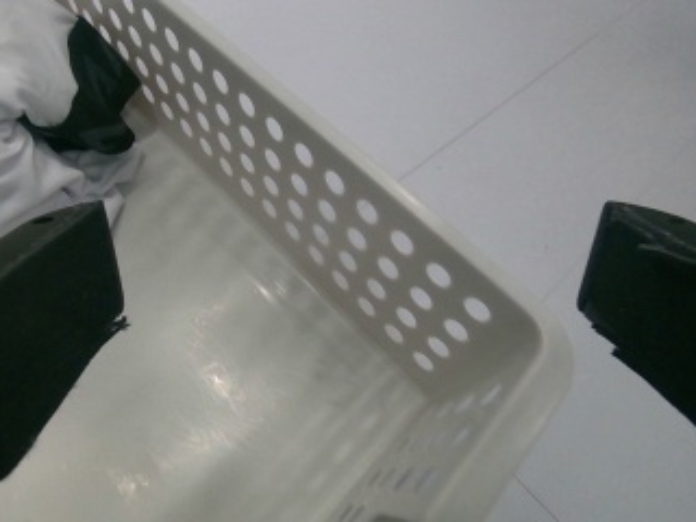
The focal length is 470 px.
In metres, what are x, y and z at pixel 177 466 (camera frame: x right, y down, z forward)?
(-0.064, 0.076, 0.171)

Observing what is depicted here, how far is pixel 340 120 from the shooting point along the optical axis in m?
0.27

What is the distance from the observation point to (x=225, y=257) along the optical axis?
0.21 meters

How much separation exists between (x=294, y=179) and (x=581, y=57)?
0.26 m

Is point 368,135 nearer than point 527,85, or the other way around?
point 368,135

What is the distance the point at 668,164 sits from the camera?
28.8cm

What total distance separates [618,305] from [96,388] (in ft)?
0.58

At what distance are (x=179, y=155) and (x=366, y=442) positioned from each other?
16.4cm

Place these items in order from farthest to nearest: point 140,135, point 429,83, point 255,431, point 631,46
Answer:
1. point 631,46
2. point 429,83
3. point 140,135
4. point 255,431

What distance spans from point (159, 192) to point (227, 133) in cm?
5.7

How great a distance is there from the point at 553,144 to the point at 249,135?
0.19 meters

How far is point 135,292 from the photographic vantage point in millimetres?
199

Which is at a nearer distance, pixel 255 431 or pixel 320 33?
pixel 255 431

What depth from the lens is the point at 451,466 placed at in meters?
0.11

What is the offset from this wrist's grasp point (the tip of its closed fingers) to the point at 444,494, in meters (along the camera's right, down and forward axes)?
(0.024, 0.055, -0.004)

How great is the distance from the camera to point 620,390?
21.5 cm

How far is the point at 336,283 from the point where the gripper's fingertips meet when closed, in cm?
9.0

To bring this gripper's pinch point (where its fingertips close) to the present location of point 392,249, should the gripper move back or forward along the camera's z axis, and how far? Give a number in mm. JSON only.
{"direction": "forward", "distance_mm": 47}

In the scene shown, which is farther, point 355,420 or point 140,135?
point 140,135

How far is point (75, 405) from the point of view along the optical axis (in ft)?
0.57

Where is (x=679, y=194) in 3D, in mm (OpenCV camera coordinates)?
(186, -37, 277)

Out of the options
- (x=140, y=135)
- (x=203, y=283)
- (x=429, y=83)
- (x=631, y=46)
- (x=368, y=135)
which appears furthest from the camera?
(x=631, y=46)

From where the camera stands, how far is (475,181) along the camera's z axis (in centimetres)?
26.0

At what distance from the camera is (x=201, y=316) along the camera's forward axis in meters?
0.20

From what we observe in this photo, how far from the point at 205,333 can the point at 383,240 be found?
0.09 metres

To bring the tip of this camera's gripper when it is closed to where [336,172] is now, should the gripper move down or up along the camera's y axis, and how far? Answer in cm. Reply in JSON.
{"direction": "up", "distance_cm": 2.4}

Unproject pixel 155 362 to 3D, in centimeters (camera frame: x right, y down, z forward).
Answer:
(-7.9, 4.1, 18.7)
